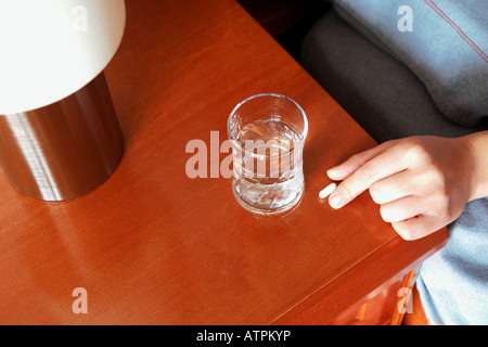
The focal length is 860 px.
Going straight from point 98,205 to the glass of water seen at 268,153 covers 149 millimeters.
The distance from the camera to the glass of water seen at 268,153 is 726 millimeters.
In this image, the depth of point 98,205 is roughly 710 millimeters.
